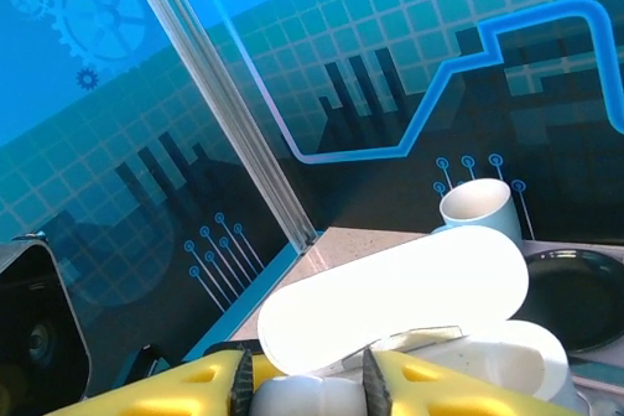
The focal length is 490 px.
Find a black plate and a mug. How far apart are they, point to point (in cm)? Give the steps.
Black plate: at (586, 296), depth ~ 50.5 cm
Mug: at (481, 202), depth ~ 59.9 cm
Offset in the image plane ~ 12.4 cm
Depth offset = 59.9 - 50.5 = 9.4 cm
Distance = sqrt(offset in the image plane**2 + depth offset**2) = sqrt(12.4**2 + 9.4**2) = 15.6 cm
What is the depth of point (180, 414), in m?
0.069
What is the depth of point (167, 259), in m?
0.766
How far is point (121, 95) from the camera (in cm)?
71.8
